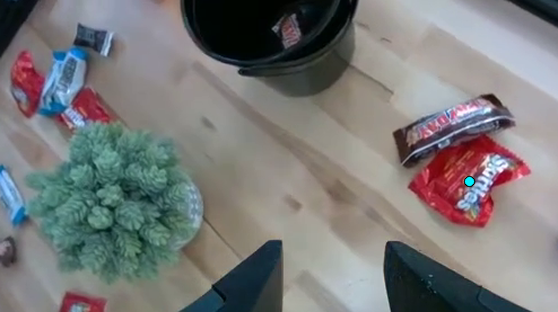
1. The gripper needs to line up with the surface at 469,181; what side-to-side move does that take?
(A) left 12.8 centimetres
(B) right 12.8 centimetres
(B) right 12.8 centimetres
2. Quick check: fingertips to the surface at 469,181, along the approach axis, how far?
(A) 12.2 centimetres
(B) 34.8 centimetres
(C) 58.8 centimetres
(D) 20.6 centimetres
(D) 20.6 centimetres
